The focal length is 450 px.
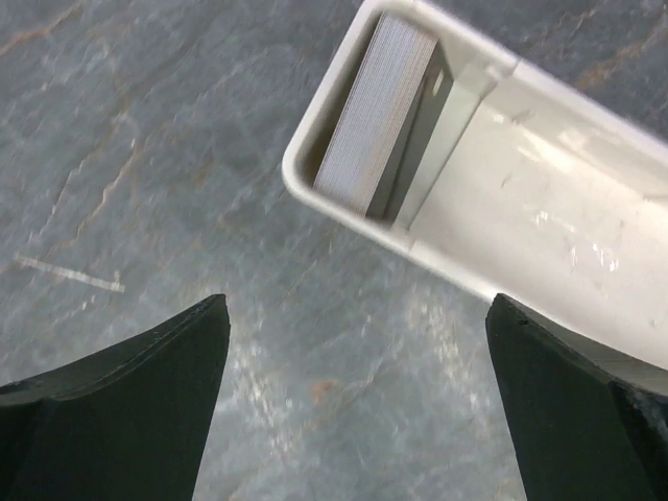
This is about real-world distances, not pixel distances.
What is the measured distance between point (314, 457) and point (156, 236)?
0.17 m

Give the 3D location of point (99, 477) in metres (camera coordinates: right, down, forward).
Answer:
(-0.040, 0.038, 0.078)

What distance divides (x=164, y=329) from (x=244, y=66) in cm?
19.0

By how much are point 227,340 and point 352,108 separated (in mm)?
114

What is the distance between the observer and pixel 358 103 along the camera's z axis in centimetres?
19.9

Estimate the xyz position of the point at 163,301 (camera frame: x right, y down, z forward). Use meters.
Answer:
(-0.103, 0.031, 0.280)

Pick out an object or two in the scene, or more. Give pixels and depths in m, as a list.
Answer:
- credit cards (378, 110): 0.199 m
- white oblong plastic tray (600, 209): 0.246 m

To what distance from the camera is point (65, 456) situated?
0.07 m

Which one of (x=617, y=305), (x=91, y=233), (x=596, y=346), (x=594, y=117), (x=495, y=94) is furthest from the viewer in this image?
(x=91, y=233)

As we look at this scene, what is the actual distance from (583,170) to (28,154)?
1.048ft

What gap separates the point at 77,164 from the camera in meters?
0.27

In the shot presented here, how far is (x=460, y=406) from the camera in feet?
0.90

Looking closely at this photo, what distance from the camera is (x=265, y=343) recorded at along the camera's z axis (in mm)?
278

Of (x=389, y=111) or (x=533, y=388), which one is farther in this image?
(x=389, y=111)

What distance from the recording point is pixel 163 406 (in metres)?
0.10

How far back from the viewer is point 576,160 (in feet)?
0.78

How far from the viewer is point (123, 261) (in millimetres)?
279

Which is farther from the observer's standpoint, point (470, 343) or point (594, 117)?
point (470, 343)
